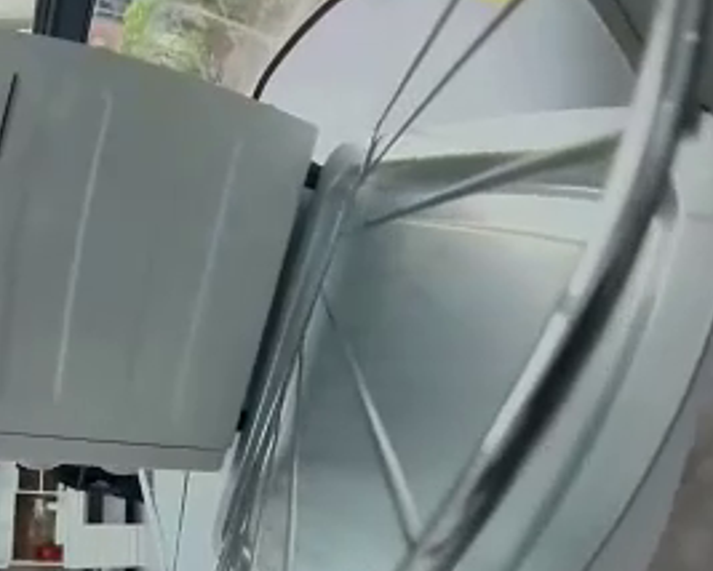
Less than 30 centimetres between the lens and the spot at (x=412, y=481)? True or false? True.
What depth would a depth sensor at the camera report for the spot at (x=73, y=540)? Approximately 228.8 centimetres.
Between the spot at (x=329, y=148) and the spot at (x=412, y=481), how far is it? Approximately 21.3 centimetres.
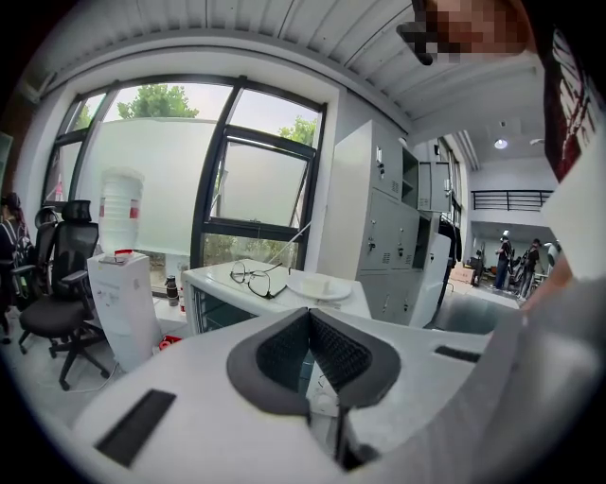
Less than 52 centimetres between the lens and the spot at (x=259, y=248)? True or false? False.
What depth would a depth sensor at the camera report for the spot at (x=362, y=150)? Approximately 73.7 centimetres.
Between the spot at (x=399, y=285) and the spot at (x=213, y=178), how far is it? Approximately 162.1 centimetres.
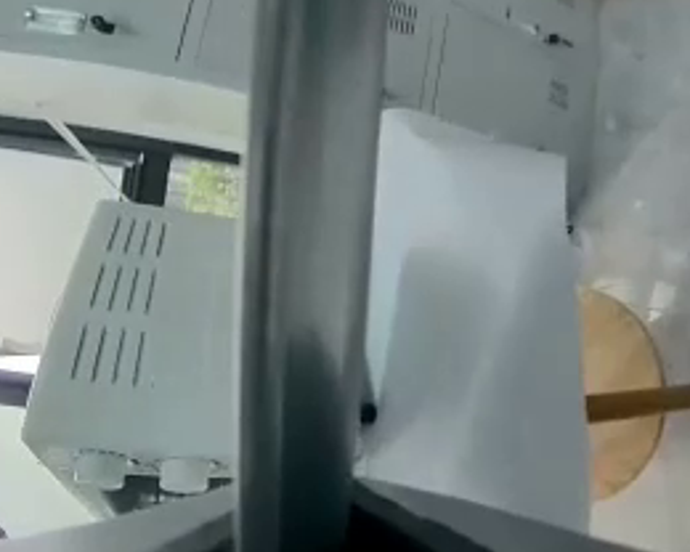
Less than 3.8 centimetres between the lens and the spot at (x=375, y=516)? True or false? False.
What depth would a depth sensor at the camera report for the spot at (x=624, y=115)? Approximately 82.2 centimetres.
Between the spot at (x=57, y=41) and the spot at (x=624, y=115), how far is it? Approximately 116.9 centimetres.
